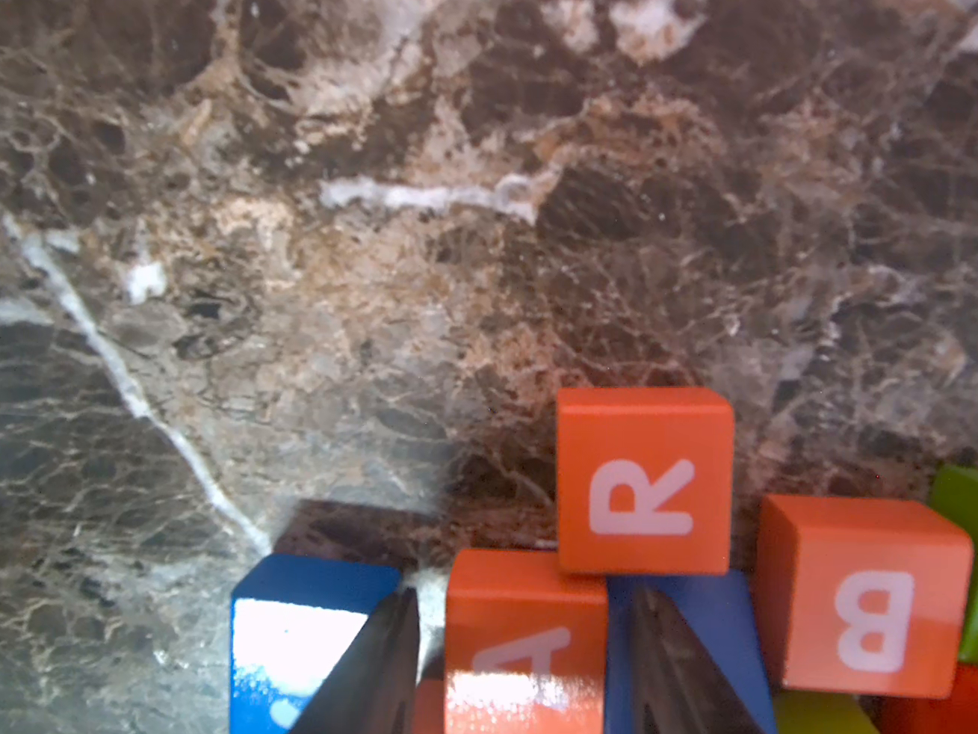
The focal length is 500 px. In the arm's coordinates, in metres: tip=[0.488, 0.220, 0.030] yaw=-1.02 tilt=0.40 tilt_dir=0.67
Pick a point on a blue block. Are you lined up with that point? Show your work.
Blue block: at (305, 604)
Spot straight below the gripper: (517, 621)
Offset right in the image ≈ -0.039 m
Offset up in the image ≈ 0.003 m
Image right, in the arm's axes = (cos(yaw), sin(yaw)) = (cos(-1.02), sin(-1.02)) = (0.523, -0.852)
Image up, in the arm's axes = (-sin(yaw), cos(yaw)) = (0.852, 0.523)
Move = offset right × image right + offset up × image up = -0.039 × (0.523, -0.852) + 0.003 × (0.852, 0.523) = (-0.018, 0.035) m
Goal = tip + move = (0.488, 0.220) + (-0.018, 0.035) = (0.470, 0.255) m
Length of the move = √((-0.018)² + 0.035²) = 0.039 m
Lined up (within 0.02 m)? 0.039 ≥ 0.02, so no
